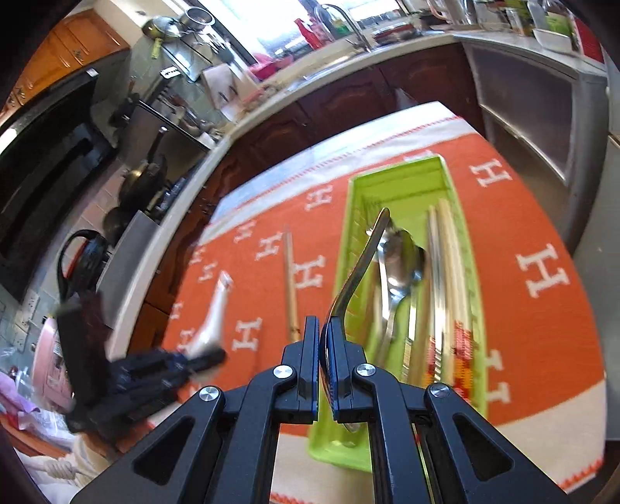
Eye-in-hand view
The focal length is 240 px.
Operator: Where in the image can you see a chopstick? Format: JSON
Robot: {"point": [291, 283]}
